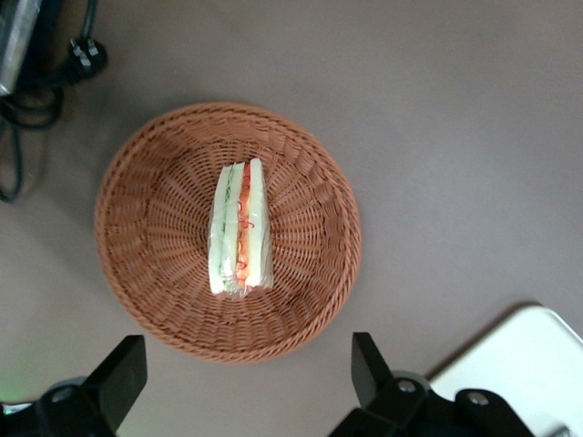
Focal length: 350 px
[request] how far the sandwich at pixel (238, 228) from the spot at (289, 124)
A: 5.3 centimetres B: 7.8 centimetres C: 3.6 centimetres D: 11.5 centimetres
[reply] D
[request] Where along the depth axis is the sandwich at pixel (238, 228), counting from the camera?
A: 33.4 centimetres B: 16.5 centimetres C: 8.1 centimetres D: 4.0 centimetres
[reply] A
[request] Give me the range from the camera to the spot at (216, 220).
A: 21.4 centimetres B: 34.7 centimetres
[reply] B
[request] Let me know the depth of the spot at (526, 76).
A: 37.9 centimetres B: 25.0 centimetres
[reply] A
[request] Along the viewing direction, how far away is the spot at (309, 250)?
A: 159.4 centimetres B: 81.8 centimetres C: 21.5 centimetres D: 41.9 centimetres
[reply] D
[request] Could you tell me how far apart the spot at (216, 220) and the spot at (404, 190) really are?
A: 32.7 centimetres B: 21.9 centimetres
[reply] B
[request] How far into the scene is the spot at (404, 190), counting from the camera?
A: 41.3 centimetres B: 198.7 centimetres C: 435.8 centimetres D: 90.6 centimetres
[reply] A
